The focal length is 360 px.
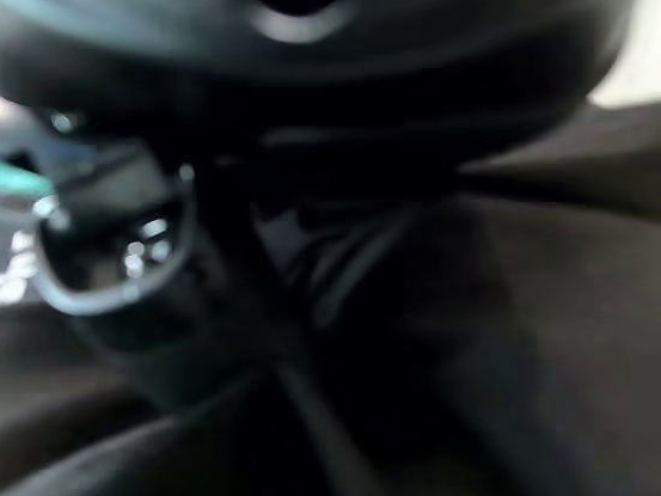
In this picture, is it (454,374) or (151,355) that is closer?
(151,355)

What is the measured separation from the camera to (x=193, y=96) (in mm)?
69

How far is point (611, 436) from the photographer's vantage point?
2.79 inches

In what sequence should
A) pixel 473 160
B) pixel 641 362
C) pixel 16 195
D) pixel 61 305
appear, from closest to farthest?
pixel 61 305
pixel 641 362
pixel 473 160
pixel 16 195

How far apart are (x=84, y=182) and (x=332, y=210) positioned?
81 mm

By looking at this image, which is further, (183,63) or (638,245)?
(638,245)

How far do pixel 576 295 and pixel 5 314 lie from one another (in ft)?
0.536

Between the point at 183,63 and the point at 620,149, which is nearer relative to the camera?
the point at 183,63

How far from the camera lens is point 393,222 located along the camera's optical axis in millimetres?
136

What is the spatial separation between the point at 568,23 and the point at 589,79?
0.013 m

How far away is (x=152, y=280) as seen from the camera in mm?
37

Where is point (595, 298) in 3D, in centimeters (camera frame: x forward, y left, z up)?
(12.1, -8.8, -1.7)

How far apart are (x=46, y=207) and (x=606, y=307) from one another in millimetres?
130

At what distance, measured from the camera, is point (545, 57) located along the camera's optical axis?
68 millimetres

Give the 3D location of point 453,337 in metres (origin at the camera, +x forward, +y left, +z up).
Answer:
(0.120, -0.041, -0.030)

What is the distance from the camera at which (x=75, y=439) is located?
2.68 inches

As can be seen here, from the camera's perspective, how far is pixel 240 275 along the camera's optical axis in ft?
0.147

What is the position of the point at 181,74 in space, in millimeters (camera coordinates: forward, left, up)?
(65, 26, 30)

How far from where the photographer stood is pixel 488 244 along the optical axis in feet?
0.463

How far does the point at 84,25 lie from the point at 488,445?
0.293ft

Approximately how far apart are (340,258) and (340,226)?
1.3 centimetres

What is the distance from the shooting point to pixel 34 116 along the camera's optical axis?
52mm

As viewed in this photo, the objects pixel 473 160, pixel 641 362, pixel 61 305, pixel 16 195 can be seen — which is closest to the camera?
pixel 61 305
